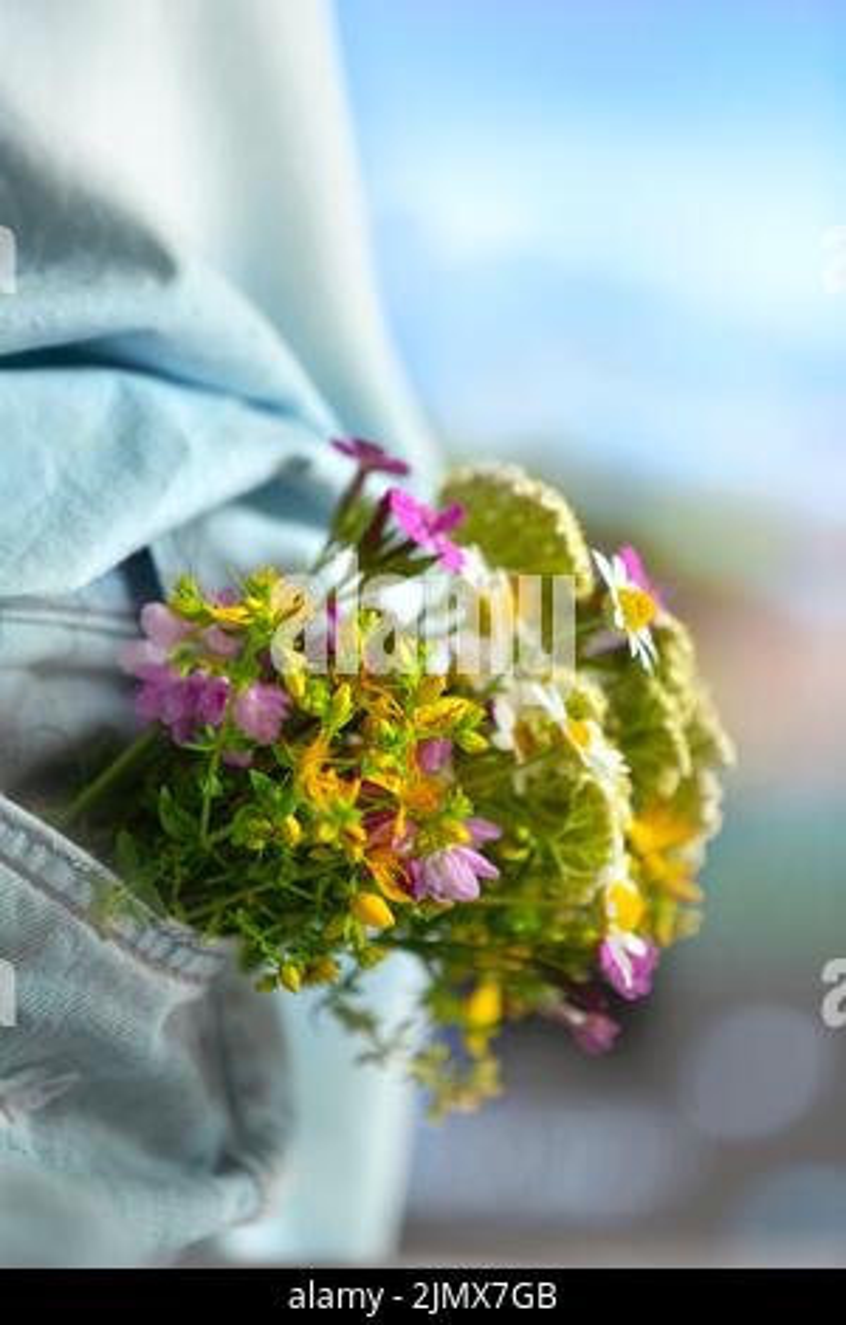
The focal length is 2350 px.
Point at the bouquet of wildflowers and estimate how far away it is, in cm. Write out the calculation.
Position in the image: (424, 768)
Opposite edges: (142, 711), (717, 824)
Size in the image = sqrt((717 - 142)^2 + (824 - 711)^2) = 586 px
Physical size ≈ 13.8 cm
Depth = focal length * physical size / size in the image = 2350 * 13.8 / 586 = 55.3 cm
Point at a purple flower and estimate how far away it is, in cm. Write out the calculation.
Position in the image: (452, 875)
Opposite edges: (415, 880), (497, 869)
Size in the image = sqrt((497 - 415)^2 + (880 - 869)^2) = 83 px
Physical size ≈ 1.8 cm
Depth = focal length * physical size / size in the image = 2350 * 1.8 / 83 = 51.0 cm
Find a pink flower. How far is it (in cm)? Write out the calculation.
Position in the image: (181, 700)
Opposite edges: (136, 700), (224, 703)
Size in the image = sqrt((224 - 136)^2 + (703 - 700)^2) = 88 px
Physical size ≈ 2.0 cm
Depth = focal length * physical size / size in the image = 2350 * 2.0 / 88 = 53.4 cm
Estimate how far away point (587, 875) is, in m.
0.56
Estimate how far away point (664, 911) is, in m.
0.62
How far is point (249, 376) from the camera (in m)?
0.62
